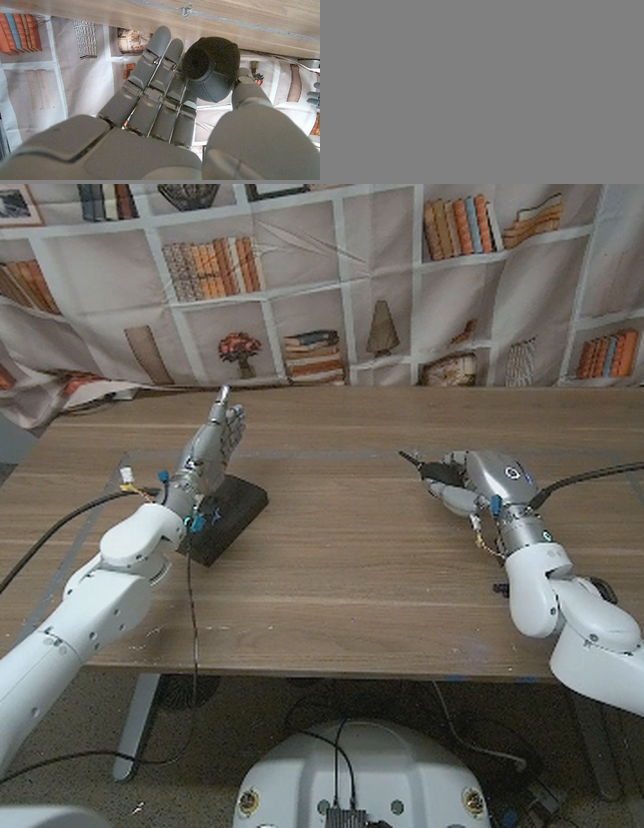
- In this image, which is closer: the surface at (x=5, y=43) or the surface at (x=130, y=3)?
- the surface at (x=130, y=3)
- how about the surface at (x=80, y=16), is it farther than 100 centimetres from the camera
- no
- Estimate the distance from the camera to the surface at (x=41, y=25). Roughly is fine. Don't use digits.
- fifty-five centimetres
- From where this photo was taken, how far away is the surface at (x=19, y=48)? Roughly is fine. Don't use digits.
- fifty-six centimetres
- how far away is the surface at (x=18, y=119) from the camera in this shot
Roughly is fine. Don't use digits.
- fifty-nine centimetres
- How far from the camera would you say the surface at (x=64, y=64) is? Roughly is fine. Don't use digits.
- fifty-seven centimetres
